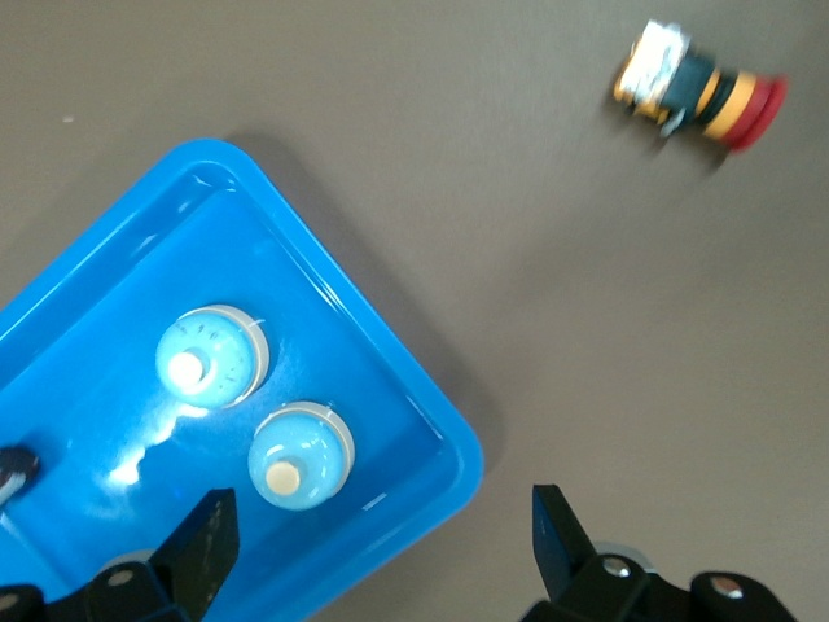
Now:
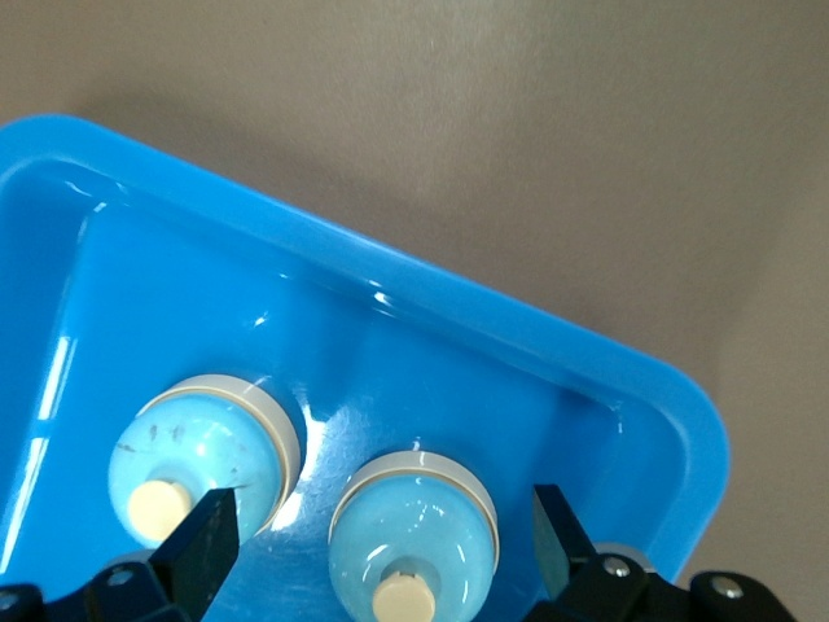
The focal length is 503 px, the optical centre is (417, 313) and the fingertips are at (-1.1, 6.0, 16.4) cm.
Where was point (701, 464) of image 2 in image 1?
[462, 485]
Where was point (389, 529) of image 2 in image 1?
[293, 439]
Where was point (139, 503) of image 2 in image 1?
[176, 363]
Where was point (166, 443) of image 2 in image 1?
[204, 337]
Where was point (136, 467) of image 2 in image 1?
[183, 341]
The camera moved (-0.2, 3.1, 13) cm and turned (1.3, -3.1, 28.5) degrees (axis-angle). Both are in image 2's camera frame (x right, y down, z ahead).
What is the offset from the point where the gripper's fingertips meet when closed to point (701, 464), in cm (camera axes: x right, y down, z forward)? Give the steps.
Same point in image 1: (462, 485)
Lens distortion: small
With the camera's turn undone = (462, 485) rotated by (-1.3, 3.1, -28.5) degrees = (570, 449)
Parallax in x = 570 - 701 = -131 px
Pixels from centre = 570 - 417 = 153 px
Depth = (focal length * move right - pixels from centre * move ahead) / parallax = (503 * (-0.2) - 153 * 13) / (-131) = (-100.6 - 1989) / (-131) = -2089.6 / (-131) = 16.0 cm
Right of the camera = (x - centre x) * depth / focal length = (701 - 417) * 16.0 / 503 = 9.0 cm
Down from the camera = (y - centre y) * depth / focal length = (464 - 313) * 16.0 / 503 = 4.8 cm
From the fingertips = (right, down, depth) - fingertips = (9.0, 4.8, 16.0) - (-1.1, 6.0, 16.4) = (10.1, -1.2, -0.4) cm
Between the fingers? no
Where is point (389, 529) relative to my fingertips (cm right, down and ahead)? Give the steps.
Same point in image 1: (293, 439)
Lens distortion: small
With the camera's turn undone = (293, 439) rotated by (-1.3, 3.1, -28.5) degrees = (397, 487)
Parallax in y = 487 - 529 = -42 px
Pixels from centre = 487 - 313 = 174 px
Depth = (focal length * move down - pixels from centre * move ahead) / parallax = (503 * 3.1 - 174 * 13) / (-42) = (1559.3 - 2262) / (-42) = -702.7 / (-42) = 16.7 cm
Right of the camera = (x - centre x) * depth / focal length = (389 - 417) * 16.7 / 503 = -0.9 cm
Down from the camera = (y - centre y) * depth / focal length = (529 - 313) * 16.7 / 503 = 7.2 cm
From the fingertips = (right, down, depth) - fingertips = (-0.9, 7.2, 16.7) - (-1.1, 6.0, 16.4) = (0.2, 1.2, 0.3) cm
Between the fingers? maybe
